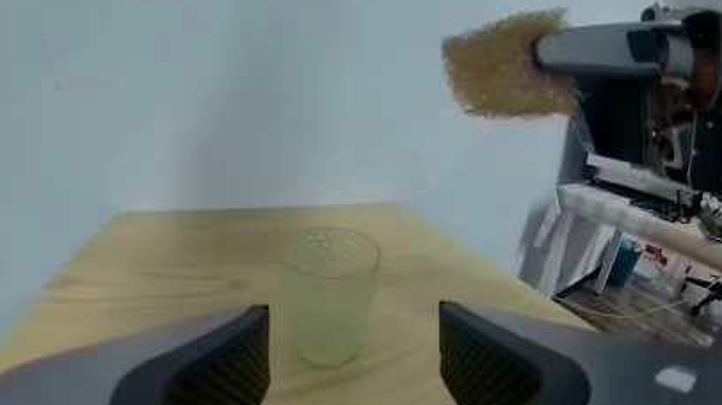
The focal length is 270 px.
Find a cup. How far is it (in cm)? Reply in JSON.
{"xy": [329, 295], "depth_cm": 16.0}
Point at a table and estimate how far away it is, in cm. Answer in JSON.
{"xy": [139, 272], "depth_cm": 27.1}
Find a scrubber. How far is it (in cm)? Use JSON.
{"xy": [504, 68], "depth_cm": 15.4}
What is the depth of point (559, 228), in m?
0.739
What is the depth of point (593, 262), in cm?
125.9
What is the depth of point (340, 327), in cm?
17.0
